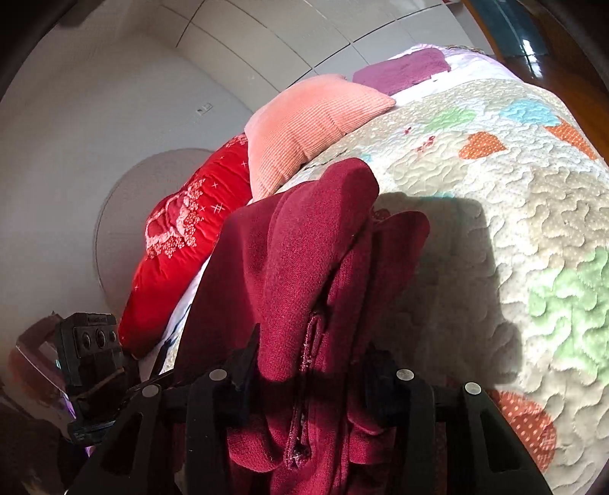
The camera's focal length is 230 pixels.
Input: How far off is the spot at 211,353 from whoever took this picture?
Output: 0.145 m
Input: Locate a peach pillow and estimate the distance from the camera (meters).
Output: 312,126, 0.444 m
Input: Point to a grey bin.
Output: not in this picture
